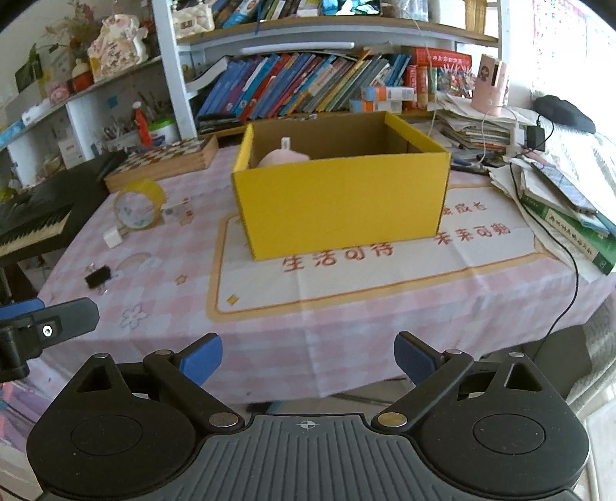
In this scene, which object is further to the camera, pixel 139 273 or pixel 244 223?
pixel 139 273

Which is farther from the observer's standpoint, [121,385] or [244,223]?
[244,223]

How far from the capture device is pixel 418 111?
0.716 metres

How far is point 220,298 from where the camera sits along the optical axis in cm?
30.8

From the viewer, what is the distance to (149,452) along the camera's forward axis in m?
0.042

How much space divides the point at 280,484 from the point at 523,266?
0.388m

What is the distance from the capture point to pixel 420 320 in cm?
28.7

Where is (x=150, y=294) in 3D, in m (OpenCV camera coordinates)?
(-0.200, 0.035, 0.322)

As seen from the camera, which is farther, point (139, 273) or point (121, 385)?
point (139, 273)

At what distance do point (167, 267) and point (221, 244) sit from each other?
0.082 meters

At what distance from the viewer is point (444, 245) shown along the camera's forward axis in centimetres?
34.2

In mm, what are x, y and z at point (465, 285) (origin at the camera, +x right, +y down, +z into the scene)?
(176, 21, 291)

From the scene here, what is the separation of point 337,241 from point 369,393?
0.777 meters

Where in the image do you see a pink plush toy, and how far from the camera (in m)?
(283, 157), 0.382 m

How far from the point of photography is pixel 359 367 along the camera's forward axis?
0.331m

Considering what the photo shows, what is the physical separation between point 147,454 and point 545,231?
508mm

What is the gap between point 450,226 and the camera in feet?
1.214

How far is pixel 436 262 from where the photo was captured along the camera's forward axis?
1.056 feet
